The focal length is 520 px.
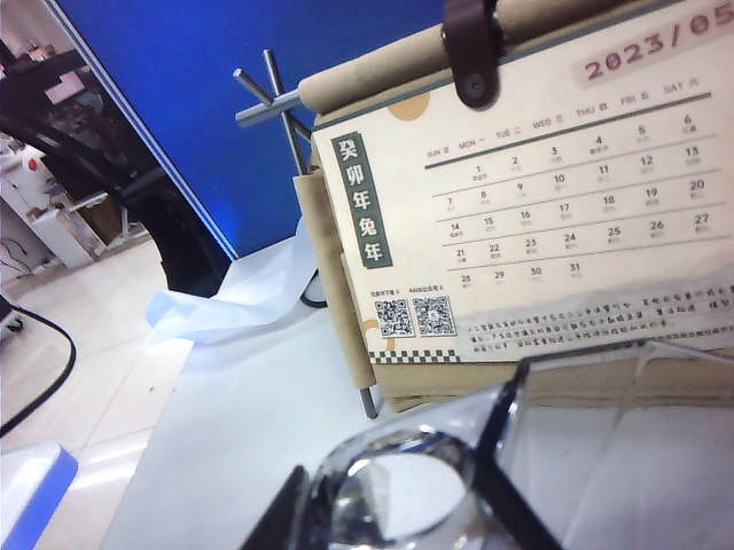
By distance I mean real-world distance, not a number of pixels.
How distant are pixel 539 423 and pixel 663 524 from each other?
0.057 m

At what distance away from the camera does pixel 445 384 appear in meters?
0.239

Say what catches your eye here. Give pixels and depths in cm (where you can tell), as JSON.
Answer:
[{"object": "transparent plastic cup", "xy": [391, 497]}, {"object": "desk calendar", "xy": [552, 229], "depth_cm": 19.0}]

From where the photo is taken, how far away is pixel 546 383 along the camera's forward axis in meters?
0.214

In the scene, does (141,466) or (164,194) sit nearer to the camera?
(141,466)

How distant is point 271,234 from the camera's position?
1.640 feet

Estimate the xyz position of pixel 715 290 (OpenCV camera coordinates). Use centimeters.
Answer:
(11.0, 0.6, 16.9)

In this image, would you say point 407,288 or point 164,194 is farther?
point 164,194

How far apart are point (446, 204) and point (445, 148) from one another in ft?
0.072

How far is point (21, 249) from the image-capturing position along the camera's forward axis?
3990 mm

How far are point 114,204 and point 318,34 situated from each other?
3675mm

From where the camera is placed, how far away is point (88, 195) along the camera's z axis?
3.618m

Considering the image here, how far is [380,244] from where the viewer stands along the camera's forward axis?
233mm

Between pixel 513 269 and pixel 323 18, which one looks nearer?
pixel 513 269

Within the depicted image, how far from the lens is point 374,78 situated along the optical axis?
0.686 feet

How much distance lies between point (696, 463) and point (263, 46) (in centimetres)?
38.1

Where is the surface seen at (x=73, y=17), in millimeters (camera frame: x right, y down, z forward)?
(-227, -194, 396)

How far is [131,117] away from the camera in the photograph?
44.3cm
